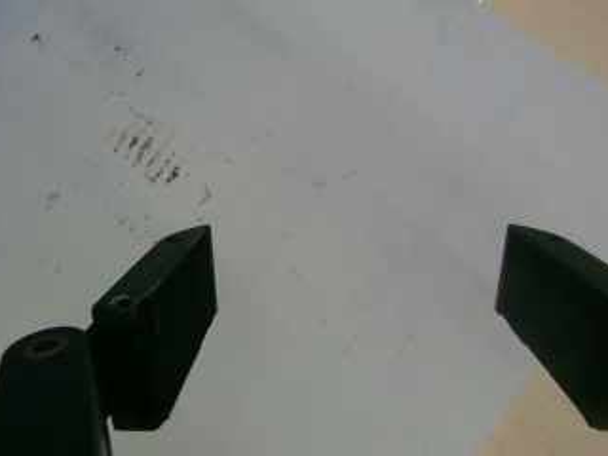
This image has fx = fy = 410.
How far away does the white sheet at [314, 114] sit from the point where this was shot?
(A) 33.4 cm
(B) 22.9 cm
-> (A)
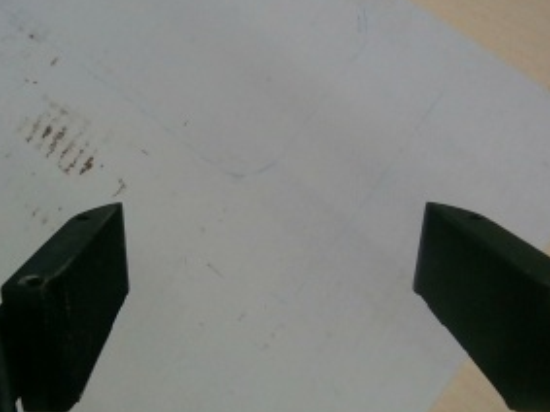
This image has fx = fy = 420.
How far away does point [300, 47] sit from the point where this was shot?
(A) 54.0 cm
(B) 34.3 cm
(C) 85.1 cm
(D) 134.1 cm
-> (B)
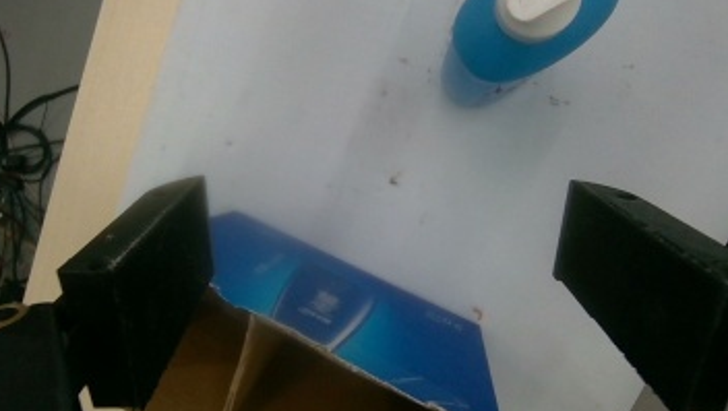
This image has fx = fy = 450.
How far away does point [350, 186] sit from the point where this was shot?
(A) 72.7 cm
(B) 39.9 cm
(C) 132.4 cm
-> (B)
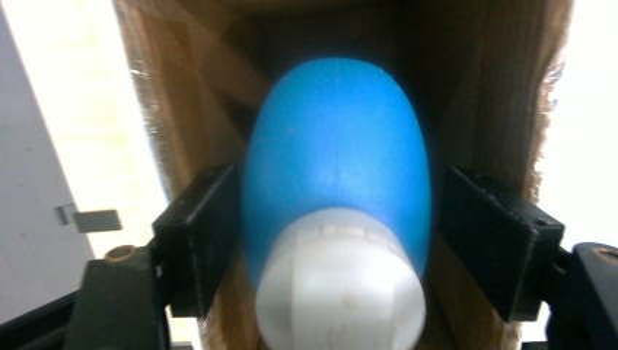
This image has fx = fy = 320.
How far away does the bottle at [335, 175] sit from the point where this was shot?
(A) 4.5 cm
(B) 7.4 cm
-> (B)
